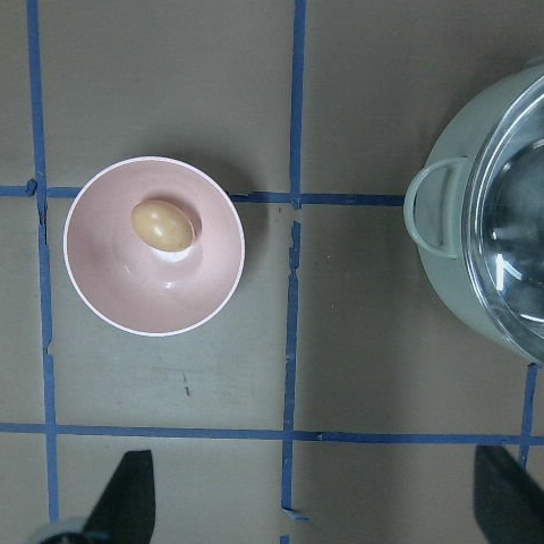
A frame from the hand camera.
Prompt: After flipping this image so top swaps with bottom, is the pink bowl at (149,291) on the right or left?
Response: left

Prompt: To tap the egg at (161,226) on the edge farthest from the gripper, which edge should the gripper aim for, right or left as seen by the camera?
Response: left

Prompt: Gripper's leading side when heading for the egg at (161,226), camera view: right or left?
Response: left

